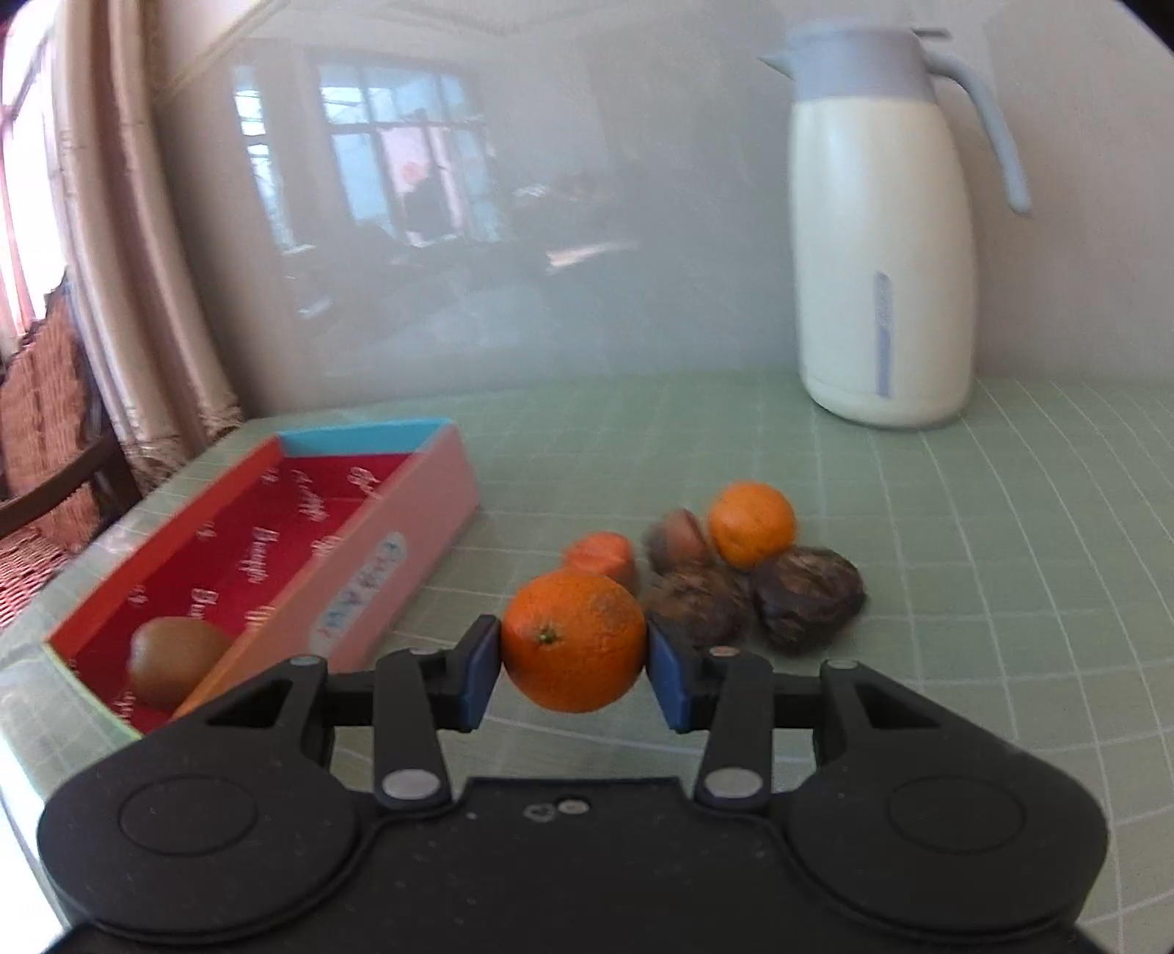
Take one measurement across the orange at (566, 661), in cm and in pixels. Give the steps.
Actual size: about 3.3 cm
Edge pixels: (553, 710), (592, 573)
Size in pixels = sqrt((592 - 553)^2 + (710 - 573)^2) = 142 px
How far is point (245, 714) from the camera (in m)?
0.070
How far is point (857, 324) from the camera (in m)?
0.290
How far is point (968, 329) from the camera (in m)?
0.276
